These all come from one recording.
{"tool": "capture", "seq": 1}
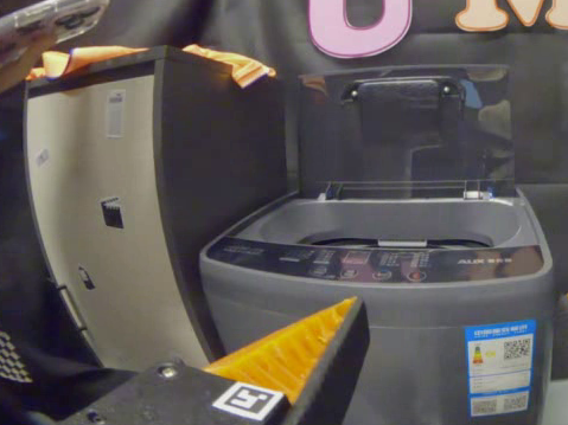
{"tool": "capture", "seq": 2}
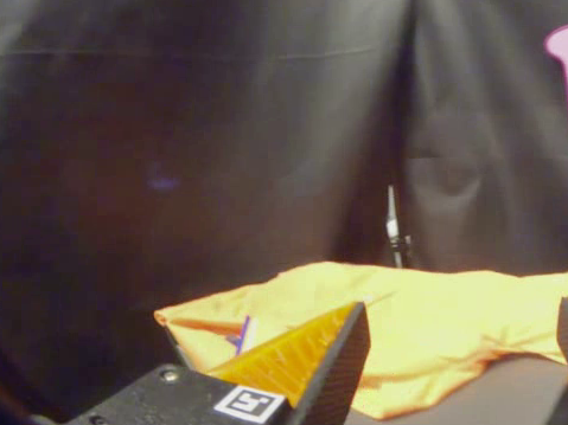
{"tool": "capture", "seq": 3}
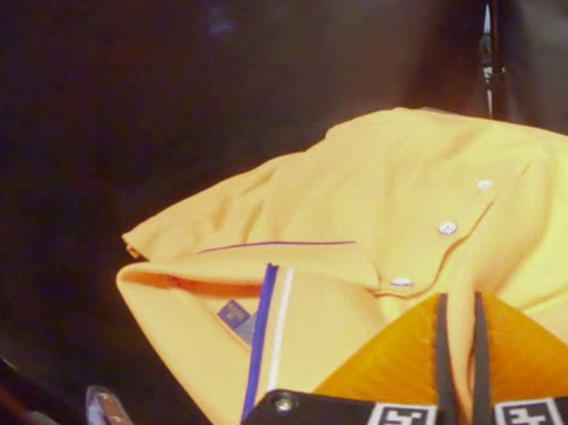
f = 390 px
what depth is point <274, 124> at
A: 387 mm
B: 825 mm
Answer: A: 387 mm
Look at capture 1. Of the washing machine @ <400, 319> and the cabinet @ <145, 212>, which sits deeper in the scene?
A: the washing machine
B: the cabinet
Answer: B: the cabinet
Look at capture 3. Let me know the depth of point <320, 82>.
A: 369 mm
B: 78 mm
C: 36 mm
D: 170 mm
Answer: A: 369 mm
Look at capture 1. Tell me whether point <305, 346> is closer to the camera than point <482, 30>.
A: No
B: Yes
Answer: B: Yes
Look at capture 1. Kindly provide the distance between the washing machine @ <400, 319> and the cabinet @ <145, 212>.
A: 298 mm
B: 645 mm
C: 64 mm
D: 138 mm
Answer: A: 298 mm
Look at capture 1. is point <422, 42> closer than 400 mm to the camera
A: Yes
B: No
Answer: B: No
